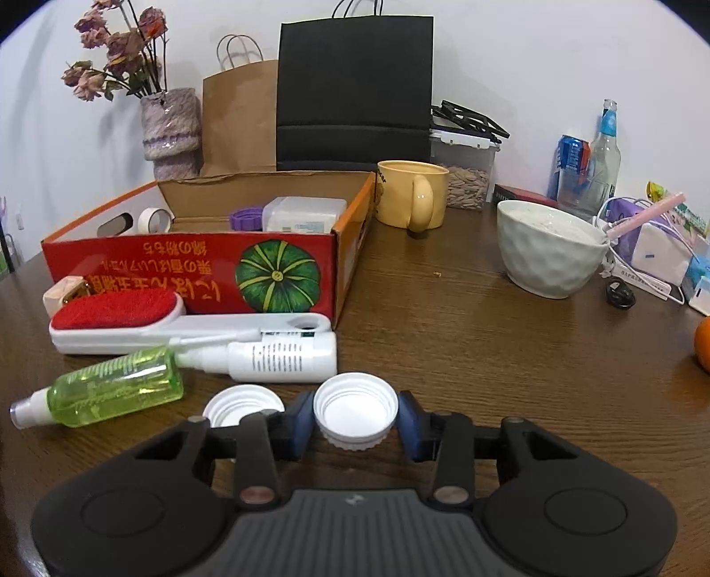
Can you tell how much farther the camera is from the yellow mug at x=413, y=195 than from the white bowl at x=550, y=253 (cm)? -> 11.1 cm
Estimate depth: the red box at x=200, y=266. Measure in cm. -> 20.7 cm
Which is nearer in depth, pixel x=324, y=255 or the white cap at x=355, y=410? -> the white cap at x=355, y=410
